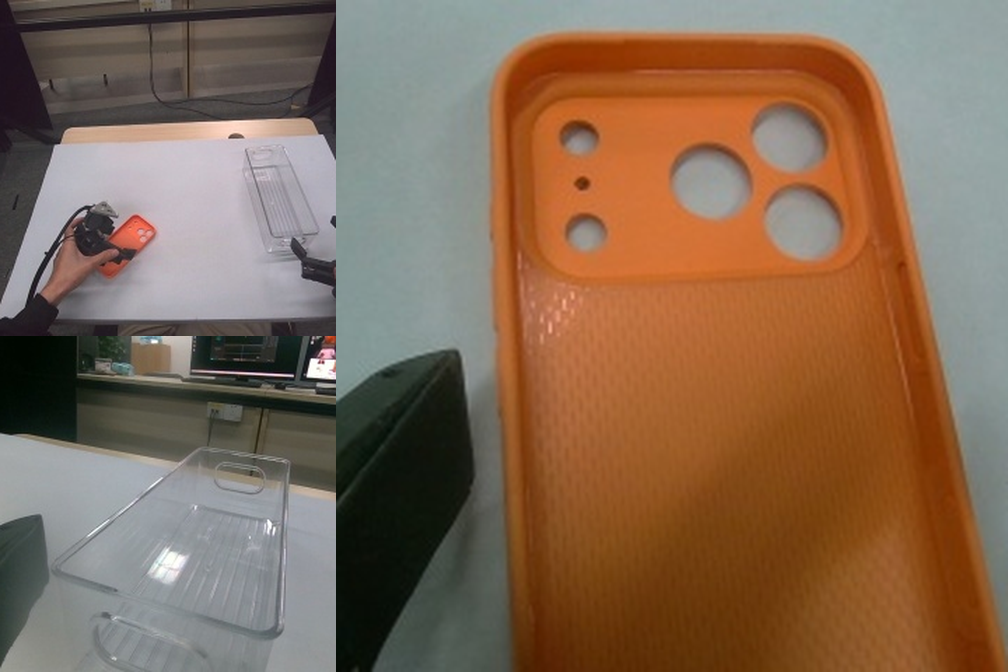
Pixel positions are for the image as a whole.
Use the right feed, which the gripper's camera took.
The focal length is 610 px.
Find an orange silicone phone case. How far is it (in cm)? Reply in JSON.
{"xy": [723, 421], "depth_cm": 11.2}
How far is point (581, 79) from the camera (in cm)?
12.3
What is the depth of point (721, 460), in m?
0.110
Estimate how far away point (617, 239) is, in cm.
11.8
